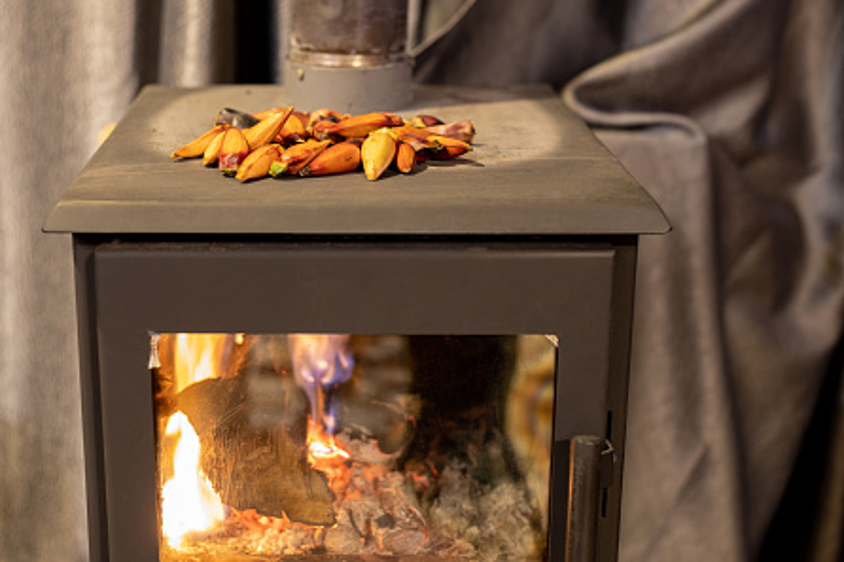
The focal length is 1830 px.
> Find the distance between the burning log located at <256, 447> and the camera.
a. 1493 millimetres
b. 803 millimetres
a
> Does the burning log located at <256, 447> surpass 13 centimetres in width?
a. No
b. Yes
a
